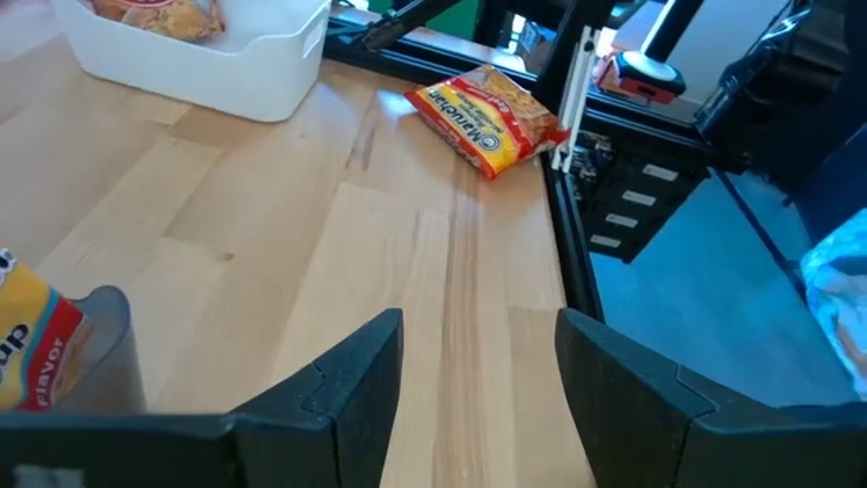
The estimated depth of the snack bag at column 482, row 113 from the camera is 0.436 meters.
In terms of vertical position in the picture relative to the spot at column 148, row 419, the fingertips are further up.
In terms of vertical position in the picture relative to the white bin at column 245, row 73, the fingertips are further down.
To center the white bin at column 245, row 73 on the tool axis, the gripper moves 0.165 meters left and 0.068 meters up.
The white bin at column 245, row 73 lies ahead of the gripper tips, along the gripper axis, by 0.280 meters.
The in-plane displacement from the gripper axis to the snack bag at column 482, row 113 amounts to 0.034 meters right and 0.033 meters up.
